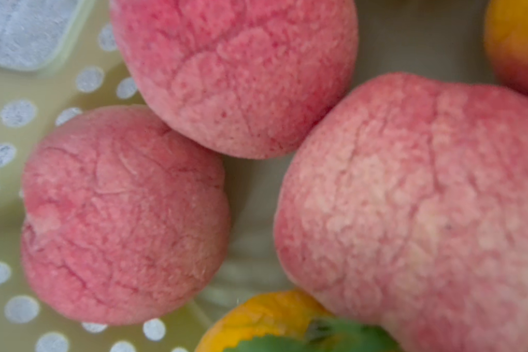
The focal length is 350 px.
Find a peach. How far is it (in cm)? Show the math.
Position in the image: (434, 203)
Edge pixels: (378, 323), (510, 90)
Size in pixels = √((510 − 378)² + (323 − 90)²) = 268 px
Physical size ≈ 5.2 cm
Depth = focal length × physical size ÷ size in pixels = 350 × 5.2 ÷ 268 = 6.8 cm
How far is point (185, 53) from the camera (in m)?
0.08
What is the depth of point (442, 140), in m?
0.07
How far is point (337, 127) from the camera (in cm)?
7.6
